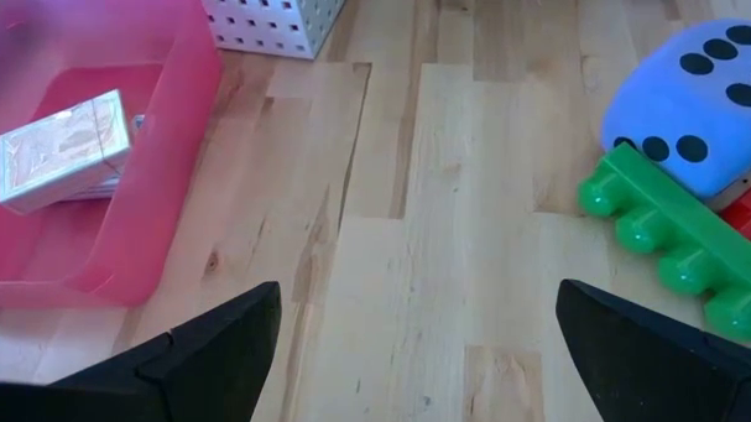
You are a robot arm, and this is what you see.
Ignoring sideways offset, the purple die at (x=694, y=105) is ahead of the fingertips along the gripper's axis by 0.124 m.
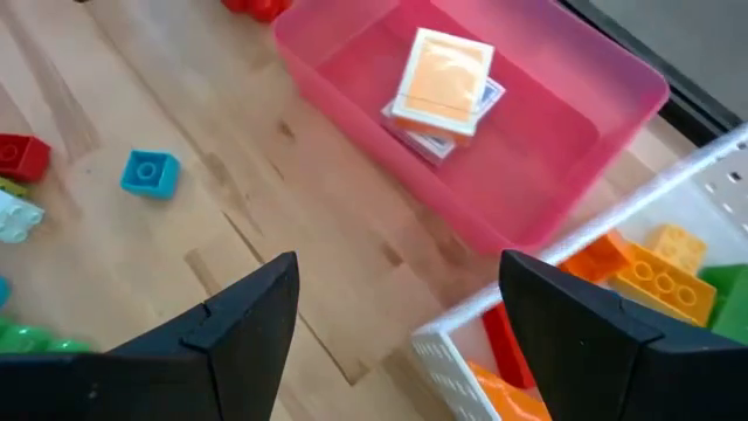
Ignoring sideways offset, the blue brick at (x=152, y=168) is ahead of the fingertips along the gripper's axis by 0.195 m.
